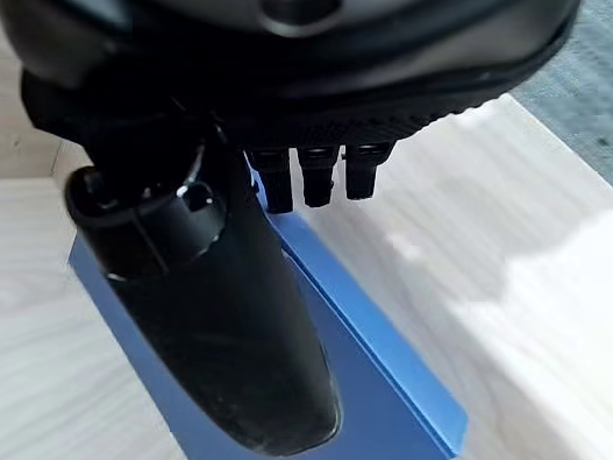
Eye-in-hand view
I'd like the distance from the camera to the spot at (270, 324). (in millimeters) 72 millimeters from the camera.
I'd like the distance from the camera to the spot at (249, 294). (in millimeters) 67 millimeters from the camera.
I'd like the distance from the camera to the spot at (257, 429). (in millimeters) 86 millimeters from the camera.
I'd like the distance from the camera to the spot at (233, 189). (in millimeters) 63 millimeters from the camera.
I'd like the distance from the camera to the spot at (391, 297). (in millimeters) 220 millimeters from the camera.
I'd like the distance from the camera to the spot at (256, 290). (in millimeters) 68 millimeters from the camera.
